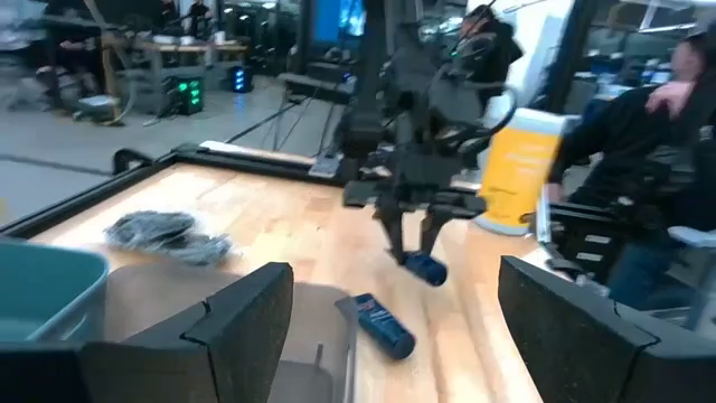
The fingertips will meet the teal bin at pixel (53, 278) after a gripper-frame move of 27.2 centimeters to the left, 10.7 centimeters down and 16.7 centimeters forward.
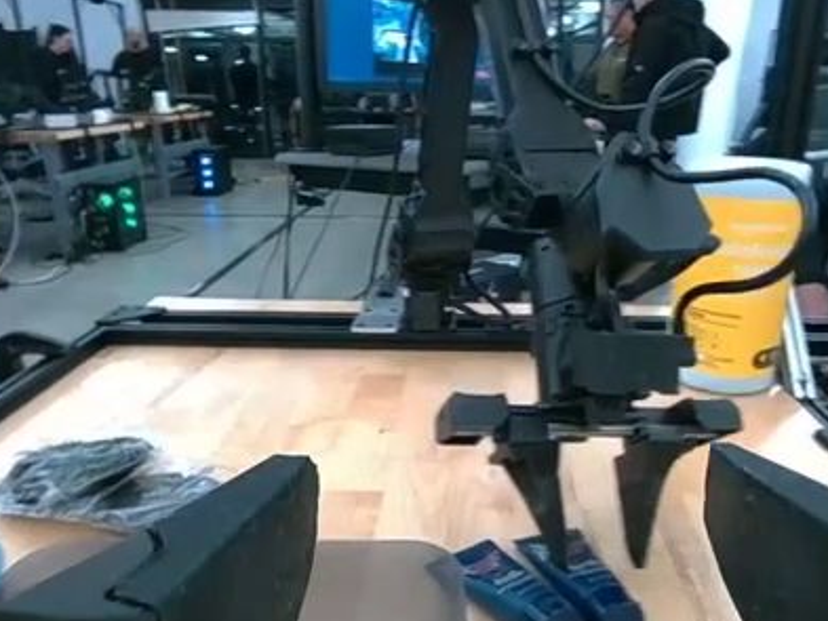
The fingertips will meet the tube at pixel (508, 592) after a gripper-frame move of 2.3 centimeters to the right, 19.1 centimeters down and 20.0 centimeters forward.
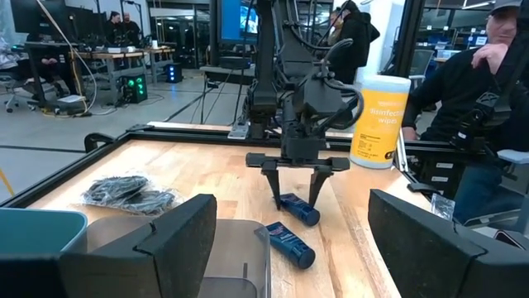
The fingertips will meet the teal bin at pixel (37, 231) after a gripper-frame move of 27.9 centimeters to the left, 13.8 centimeters down and 16.2 centimeters forward.
